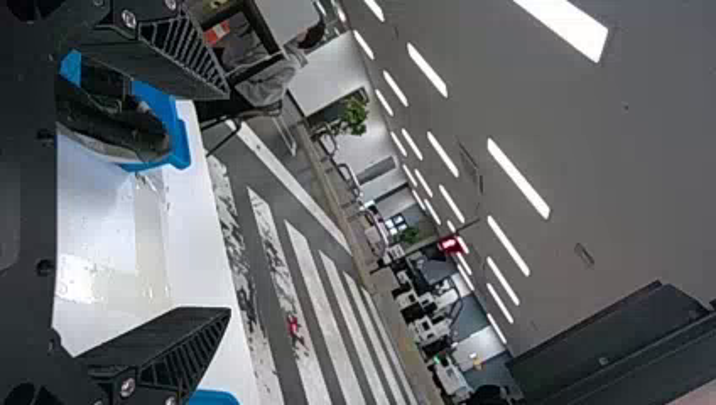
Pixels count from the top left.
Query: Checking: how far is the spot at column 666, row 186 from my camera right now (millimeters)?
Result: 2370 mm
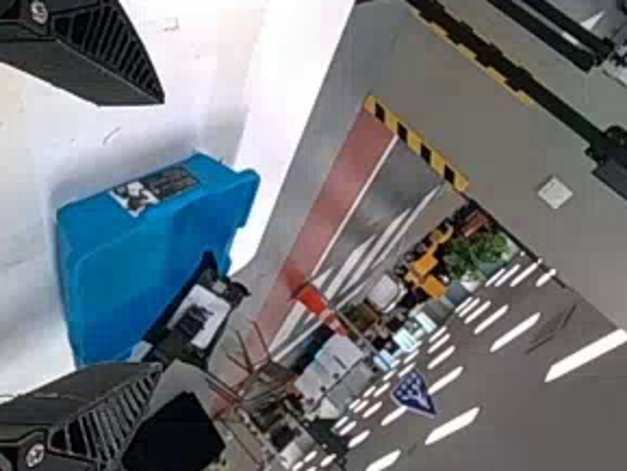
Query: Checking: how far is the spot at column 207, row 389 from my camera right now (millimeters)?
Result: 5510 mm
